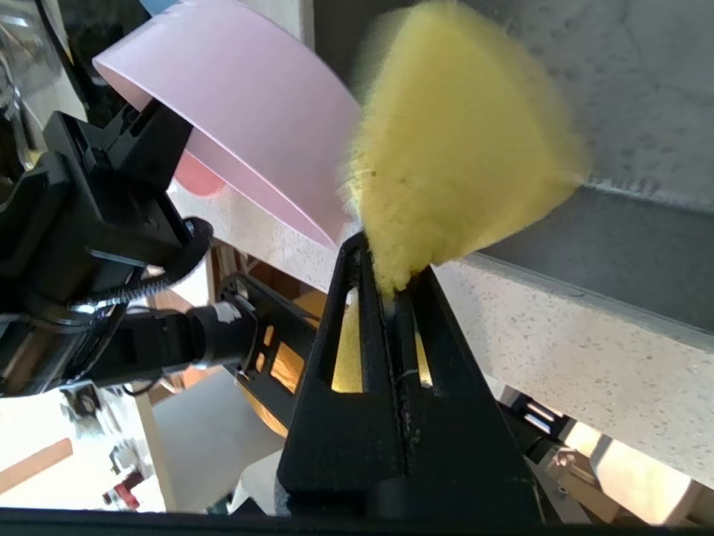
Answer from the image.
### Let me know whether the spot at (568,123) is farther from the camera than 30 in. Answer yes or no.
no

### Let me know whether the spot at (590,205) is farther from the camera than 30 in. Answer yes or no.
no

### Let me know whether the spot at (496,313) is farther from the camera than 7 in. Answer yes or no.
yes

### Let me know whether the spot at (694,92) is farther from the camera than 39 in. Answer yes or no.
no

